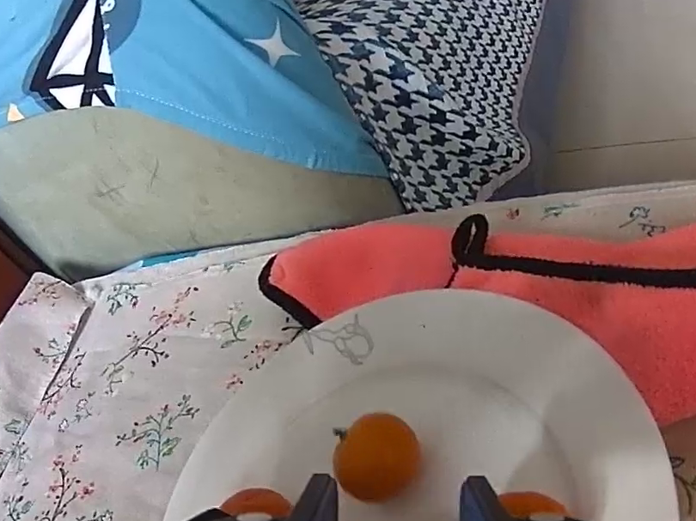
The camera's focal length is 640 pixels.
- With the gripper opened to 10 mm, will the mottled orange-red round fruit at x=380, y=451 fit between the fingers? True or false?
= false
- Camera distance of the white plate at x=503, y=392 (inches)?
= 8.7
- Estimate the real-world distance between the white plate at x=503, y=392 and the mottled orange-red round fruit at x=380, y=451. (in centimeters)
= 4.7
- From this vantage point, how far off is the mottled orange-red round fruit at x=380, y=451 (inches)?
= 8.5
